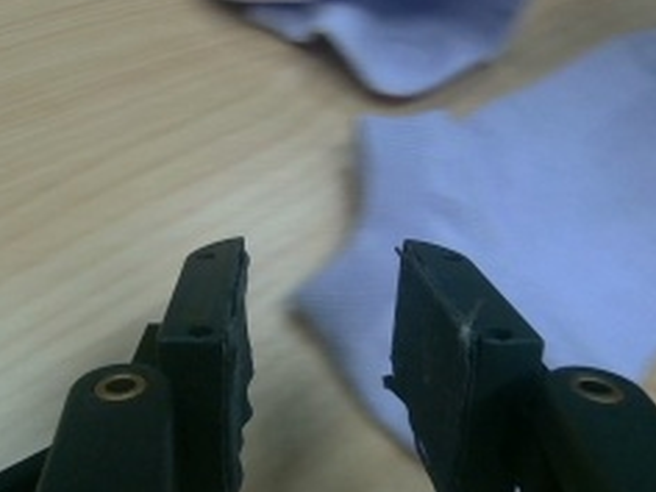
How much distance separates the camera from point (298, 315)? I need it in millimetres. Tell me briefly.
Close to 140 millimetres.
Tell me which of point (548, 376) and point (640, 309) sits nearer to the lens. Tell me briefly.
Point (548, 376) is in front.
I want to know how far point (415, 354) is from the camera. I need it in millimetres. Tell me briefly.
I'd estimate 94 millimetres.
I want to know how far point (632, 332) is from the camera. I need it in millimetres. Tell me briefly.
154 millimetres from the camera.
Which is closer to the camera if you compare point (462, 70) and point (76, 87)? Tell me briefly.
Point (76, 87).
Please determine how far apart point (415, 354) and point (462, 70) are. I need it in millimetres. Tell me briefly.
Roughly 136 millimetres.
